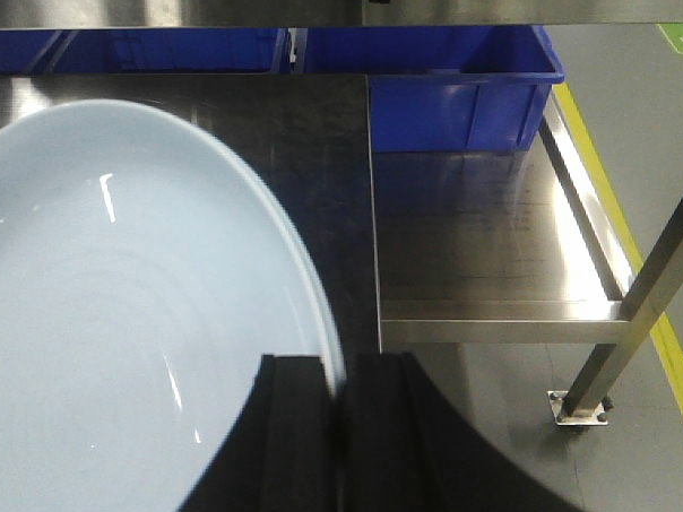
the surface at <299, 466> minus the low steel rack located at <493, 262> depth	-0.851 metres
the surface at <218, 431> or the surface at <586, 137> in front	The surface at <218, 431>
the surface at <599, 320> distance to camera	0.833 metres
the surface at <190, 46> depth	1.036 metres
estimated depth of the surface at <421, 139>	1.134 metres
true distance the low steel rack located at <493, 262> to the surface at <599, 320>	0.181 metres
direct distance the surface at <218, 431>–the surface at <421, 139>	1.028 metres
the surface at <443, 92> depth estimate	1.050 metres
